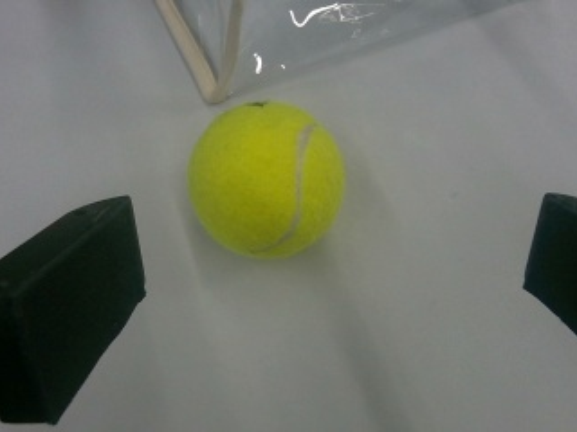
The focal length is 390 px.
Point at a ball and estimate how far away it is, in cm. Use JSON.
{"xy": [269, 177], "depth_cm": 14.0}
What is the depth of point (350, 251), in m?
0.194
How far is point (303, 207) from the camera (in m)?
0.147
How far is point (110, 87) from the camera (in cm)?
22.9
